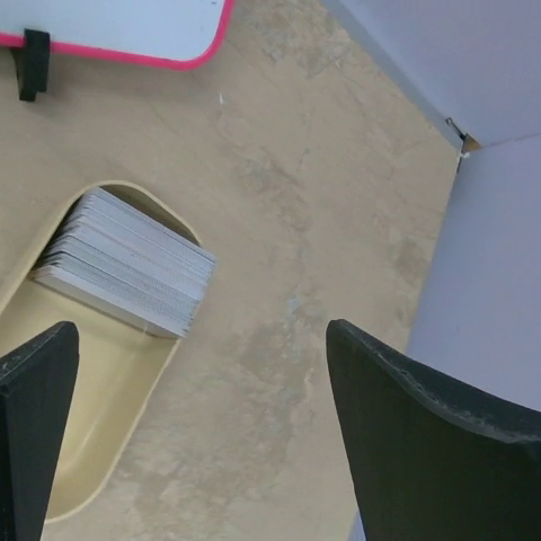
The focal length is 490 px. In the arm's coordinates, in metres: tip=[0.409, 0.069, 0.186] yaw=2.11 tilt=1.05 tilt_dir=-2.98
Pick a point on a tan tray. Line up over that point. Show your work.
Tan tray: at (125, 355)
Going straight down, the gripper lands at: (48, 314)
Offset right in the image ≈ 0.049 m
Offset up in the image ≈ -0.028 m
Image right, in the arm's axes = (cos(yaw), sin(yaw)) = (cos(2.11), sin(2.11)) = (-0.513, 0.858)
Image up, in the arm's axes = (-sin(yaw), cos(yaw)) = (-0.858, -0.513)
Move = offset right · image right + offset up · image up = 0.049 · (-0.513, 0.858) + (-0.028) · (-0.858, -0.513) = (-0.001, 0.056) m
Goal = tip + move = (0.409, 0.069) + (-0.001, 0.056) = (0.408, 0.125) m
Distance to move = √((-0.001)² + 0.056²) = 0.056 m
Already lined up (within 0.02 m)? 0.056 ≥ 0.02, so no
